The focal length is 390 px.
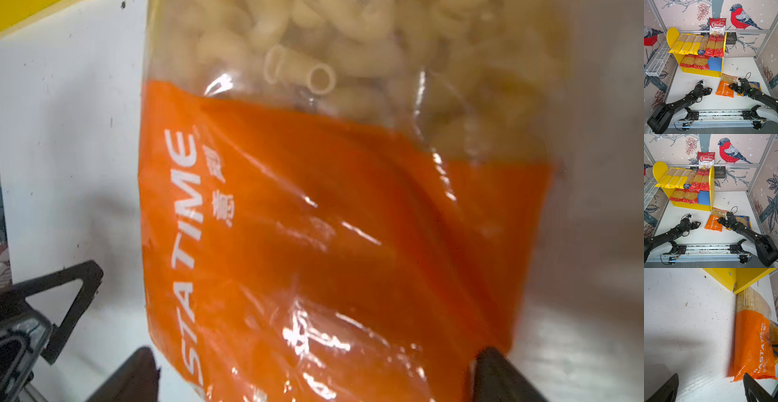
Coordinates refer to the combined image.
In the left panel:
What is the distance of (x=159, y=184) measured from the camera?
0.14 meters

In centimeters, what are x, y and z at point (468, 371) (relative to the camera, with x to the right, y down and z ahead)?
(3.5, 3.7, 10.2)

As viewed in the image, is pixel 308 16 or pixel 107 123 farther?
pixel 107 123

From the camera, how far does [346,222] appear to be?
0.11 meters

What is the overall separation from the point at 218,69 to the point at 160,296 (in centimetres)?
8.2

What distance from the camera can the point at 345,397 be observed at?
113mm

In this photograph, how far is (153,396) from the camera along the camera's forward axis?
9.9cm

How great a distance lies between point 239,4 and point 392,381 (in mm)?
108

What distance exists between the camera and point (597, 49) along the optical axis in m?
0.10

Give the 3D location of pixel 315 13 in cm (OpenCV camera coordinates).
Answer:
(-0.2, -5.0, 10.6)

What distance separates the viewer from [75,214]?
1.226 ft

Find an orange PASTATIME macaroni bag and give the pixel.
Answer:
(305, 222)

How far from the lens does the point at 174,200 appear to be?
0.14 meters

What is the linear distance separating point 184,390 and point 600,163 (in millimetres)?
262

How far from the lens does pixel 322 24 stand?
4.19 inches

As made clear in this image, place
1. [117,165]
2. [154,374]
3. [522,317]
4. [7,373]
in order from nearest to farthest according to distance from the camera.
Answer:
[154,374] < [522,317] < [7,373] < [117,165]

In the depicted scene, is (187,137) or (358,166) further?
(187,137)

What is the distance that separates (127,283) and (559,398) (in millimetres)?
289
